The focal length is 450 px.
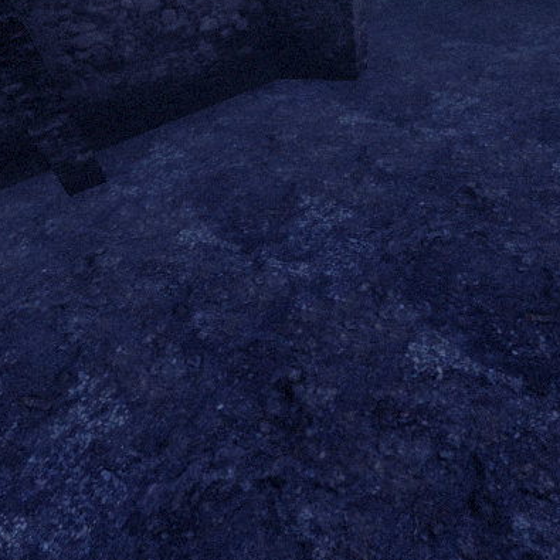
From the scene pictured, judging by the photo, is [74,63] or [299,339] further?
[74,63]

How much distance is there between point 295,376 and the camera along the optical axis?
3964mm

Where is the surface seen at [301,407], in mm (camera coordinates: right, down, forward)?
(188, 1068, 3727)

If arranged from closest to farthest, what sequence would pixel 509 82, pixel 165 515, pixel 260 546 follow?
pixel 260 546, pixel 165 515, pixel 509 82

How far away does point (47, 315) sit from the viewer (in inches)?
206

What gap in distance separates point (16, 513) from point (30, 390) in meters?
1.21

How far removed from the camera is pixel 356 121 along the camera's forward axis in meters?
7.20

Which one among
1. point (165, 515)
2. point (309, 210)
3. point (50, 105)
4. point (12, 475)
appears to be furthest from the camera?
point (50, 105)

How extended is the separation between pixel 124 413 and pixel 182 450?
0.72m

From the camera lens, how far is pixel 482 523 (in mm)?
2819

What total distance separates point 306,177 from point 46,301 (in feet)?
11.7

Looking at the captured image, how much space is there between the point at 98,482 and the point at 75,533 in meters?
0.37

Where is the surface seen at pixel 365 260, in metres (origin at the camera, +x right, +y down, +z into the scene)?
(0.93, -0.21, 4.86)

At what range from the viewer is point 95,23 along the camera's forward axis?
7207 millimetres

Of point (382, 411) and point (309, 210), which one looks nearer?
point (382, 411)

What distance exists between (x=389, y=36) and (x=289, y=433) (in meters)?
9.14

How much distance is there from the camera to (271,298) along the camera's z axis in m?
4.73

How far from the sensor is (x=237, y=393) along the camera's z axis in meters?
3.96

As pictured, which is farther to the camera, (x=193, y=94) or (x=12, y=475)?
(x=193, y=94)

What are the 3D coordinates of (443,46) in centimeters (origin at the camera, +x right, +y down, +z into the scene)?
(319, -452, 878)

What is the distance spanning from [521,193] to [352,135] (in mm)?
2716

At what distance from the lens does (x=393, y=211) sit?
211 inches

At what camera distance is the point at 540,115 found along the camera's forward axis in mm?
6291
